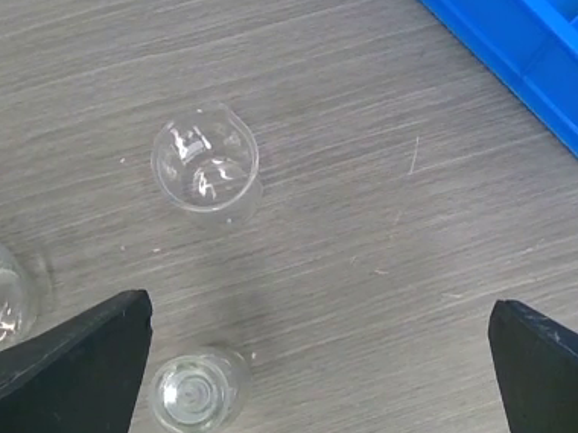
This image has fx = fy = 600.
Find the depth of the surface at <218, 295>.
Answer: 377 mm, roughly.
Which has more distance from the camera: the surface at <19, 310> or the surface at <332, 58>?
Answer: The surface at <332, 58>, by depth.
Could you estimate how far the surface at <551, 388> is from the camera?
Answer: Maybe 105 mm.
